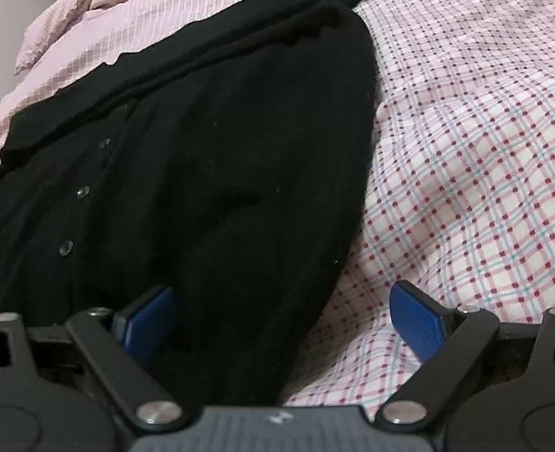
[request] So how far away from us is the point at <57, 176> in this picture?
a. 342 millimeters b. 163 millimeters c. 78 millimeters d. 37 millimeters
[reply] a. 342 millimeters
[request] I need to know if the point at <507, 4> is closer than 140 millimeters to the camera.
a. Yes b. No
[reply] b. No
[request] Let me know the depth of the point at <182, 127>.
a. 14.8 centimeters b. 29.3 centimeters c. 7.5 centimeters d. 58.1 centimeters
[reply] b. 29.3 centimeters
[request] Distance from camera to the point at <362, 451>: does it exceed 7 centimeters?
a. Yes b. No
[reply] b. No
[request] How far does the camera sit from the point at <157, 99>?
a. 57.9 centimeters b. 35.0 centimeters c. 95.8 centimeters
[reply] b. 35.0 centimeters
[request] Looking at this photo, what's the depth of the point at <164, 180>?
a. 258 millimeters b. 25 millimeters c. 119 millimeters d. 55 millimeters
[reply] a. 258 millimeters
